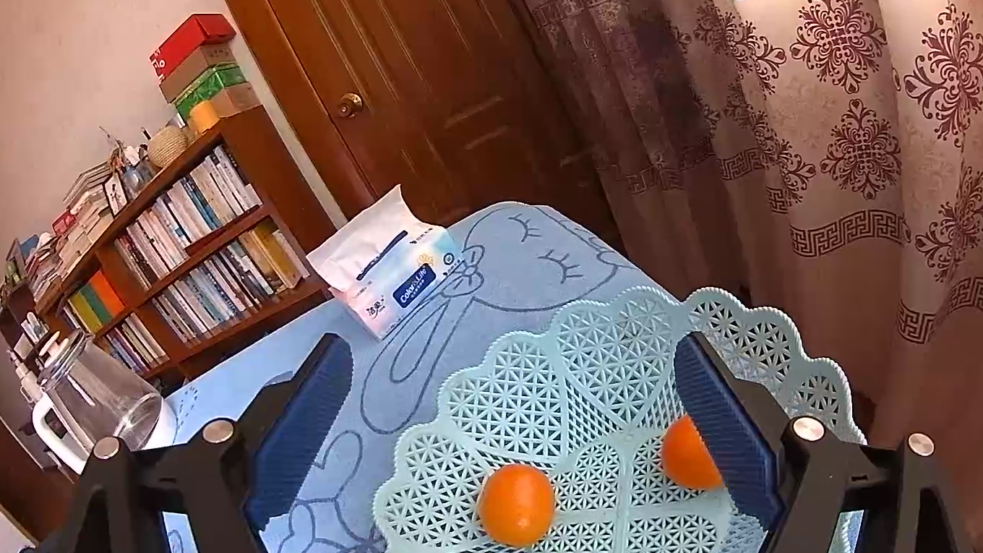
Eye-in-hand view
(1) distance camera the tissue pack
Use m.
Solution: That's 0.435 m.
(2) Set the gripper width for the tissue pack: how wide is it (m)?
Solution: 0.117 m, roughly.
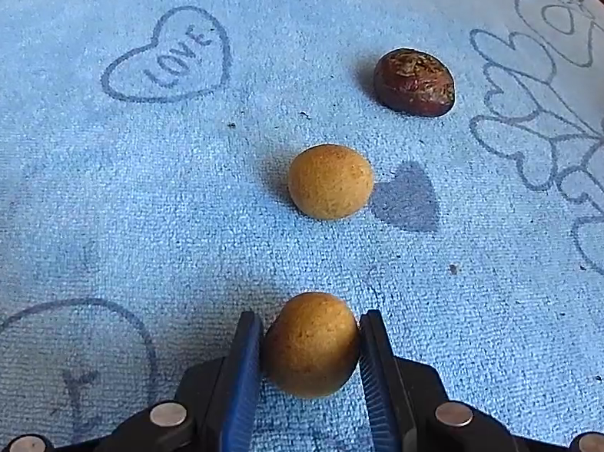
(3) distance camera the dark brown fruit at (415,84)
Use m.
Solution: That's 0.208 m.
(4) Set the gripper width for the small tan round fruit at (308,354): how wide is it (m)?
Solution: 0.023 m, roughly.
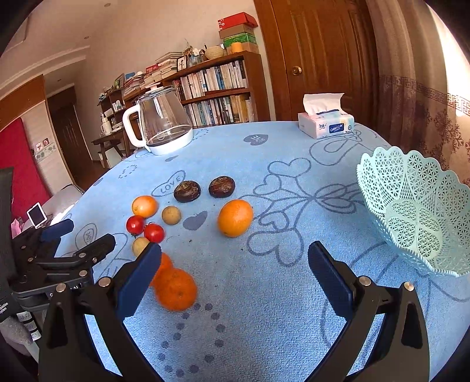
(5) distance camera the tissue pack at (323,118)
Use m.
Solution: That's 0.358 m.
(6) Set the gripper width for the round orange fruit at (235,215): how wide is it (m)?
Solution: 0.036 m, roughly.
